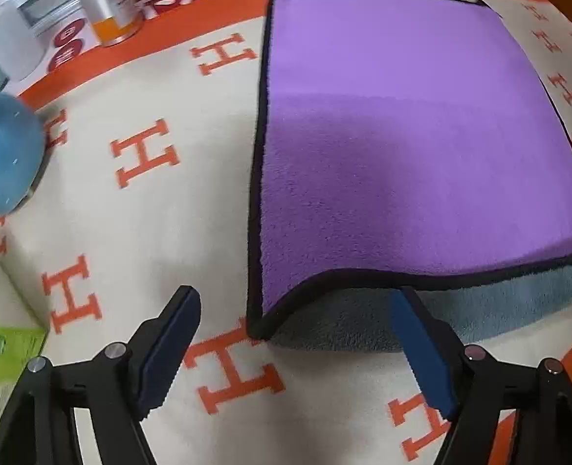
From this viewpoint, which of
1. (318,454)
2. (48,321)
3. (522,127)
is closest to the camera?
(318,454)

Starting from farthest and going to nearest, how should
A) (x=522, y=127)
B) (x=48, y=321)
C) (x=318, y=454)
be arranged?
(x=522, y=127), (x=48, y=321), (x=318, y=454)

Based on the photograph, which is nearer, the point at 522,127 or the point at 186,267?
the point at 186,267

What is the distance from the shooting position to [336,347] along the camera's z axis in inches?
5.13

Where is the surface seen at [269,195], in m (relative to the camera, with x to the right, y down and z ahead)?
(-0.010, -0.021, 0.169)

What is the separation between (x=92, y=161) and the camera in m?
0.186

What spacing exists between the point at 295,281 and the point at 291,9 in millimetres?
239

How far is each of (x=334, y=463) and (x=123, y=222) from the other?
0.623 ft

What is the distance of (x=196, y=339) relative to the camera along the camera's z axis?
152 mm

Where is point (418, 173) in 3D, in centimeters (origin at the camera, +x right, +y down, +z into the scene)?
(8.3, -3.6, 17.2)

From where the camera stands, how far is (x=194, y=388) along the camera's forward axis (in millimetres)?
144

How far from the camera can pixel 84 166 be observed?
0.608 feet

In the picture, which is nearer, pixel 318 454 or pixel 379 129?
pixel 318 454

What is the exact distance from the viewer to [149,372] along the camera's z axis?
2.71 inches

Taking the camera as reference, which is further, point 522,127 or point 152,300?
point 522,127

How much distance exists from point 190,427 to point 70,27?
472mm

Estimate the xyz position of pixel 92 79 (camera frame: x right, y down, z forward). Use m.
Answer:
(-0.185, -0.140, 0.214)

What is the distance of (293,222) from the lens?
16.4 centimetres

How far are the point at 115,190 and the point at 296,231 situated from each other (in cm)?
12.4

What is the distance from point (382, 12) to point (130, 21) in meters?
0.251

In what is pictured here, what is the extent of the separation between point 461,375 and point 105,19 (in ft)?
1.164

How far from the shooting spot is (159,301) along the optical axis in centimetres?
15.8

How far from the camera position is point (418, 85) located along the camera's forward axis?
19.3 centimetres
